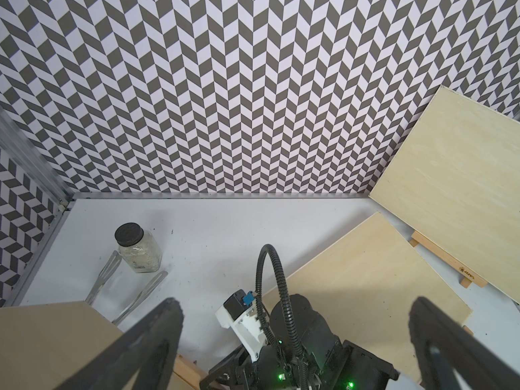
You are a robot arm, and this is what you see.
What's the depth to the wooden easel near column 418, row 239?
In this image, the depth of the wooden easel near column 418, row 239 is roughly 60.8 centimetres.
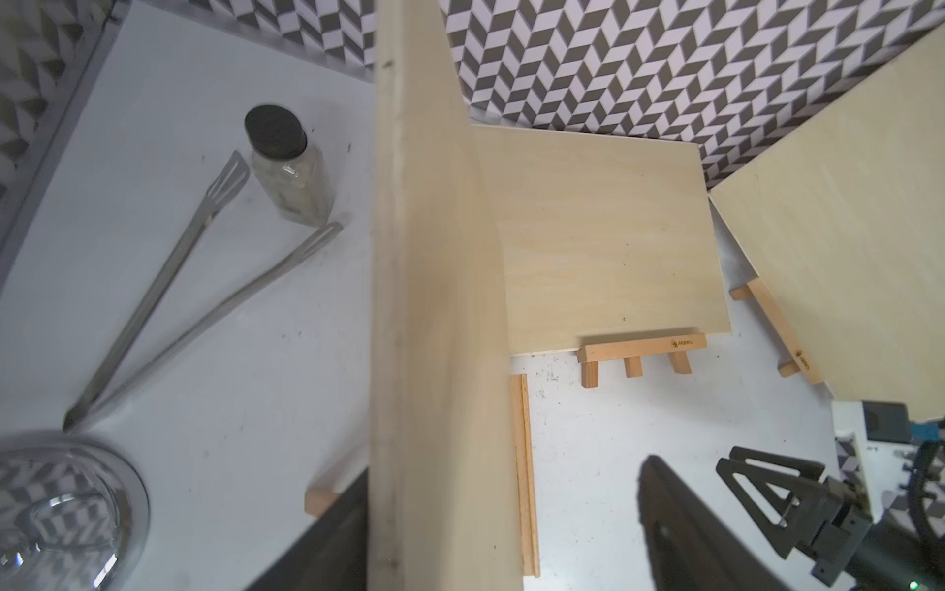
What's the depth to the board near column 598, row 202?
In this image, the depth of the board near column 598, row 202 is roughly 49.0 centimetres.
